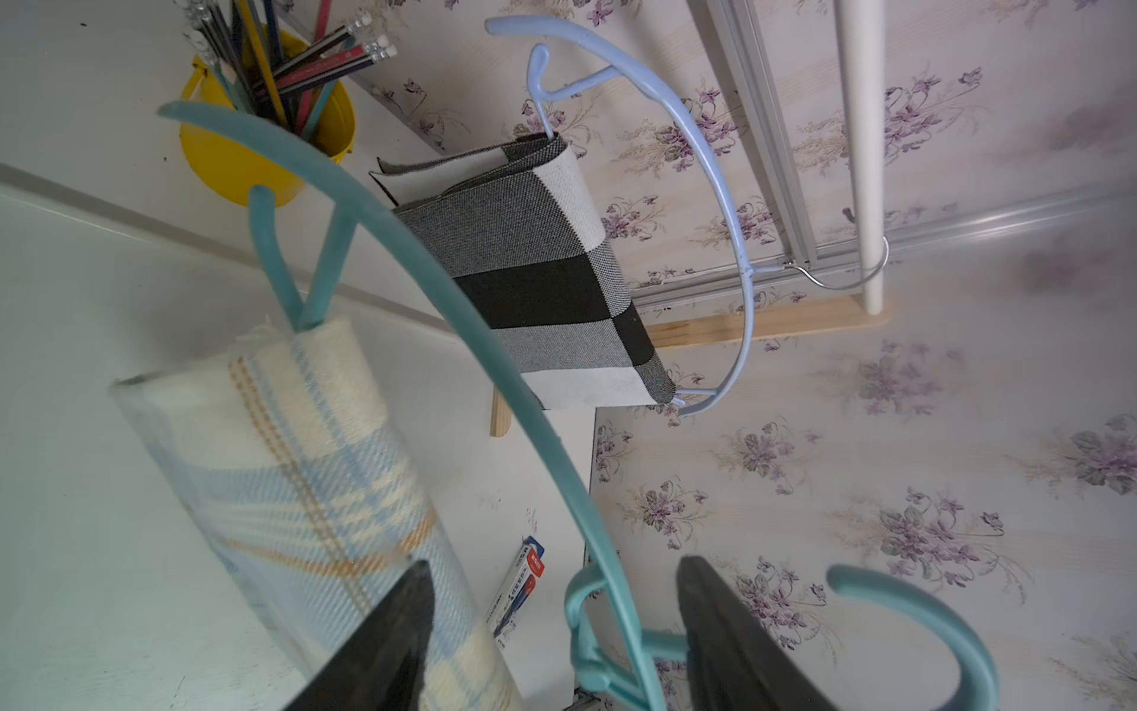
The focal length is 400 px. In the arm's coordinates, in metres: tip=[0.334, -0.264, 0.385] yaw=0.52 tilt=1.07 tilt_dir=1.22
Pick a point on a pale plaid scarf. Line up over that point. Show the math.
Pale plaid scarf: at (295, 468)
Spot straight below the gripper: (358, 516)
Gap right in the picture ≈ -0.017 m
Gap up in the picture ≈ 0.017 m
Picture right, in the arm's axes = (cos(yaw), sin(yaw)) = (cos(0.52), sin(0.52)) = (0.868, 0.497)
Picture up, in the arm's axes = (-sin(yaw), cos(yaw)) = (-0.497, 0.868)
Move = gap right × picture right + gap up × picture up = -0.017 × (0.868, 0.497) + 0.017 × (-0.497, 0.868) = (-0.023, 0.006) m
Goal = tip + move = (0.334, -0.264) + (-0.023, 0.006) = (0.311, -0.258) m
Length of the move = √((-0.023)² + 0.006²) = 0.024 m
Lined up already (within 0.02 m)? 0.024 ≥ 0.02, so no
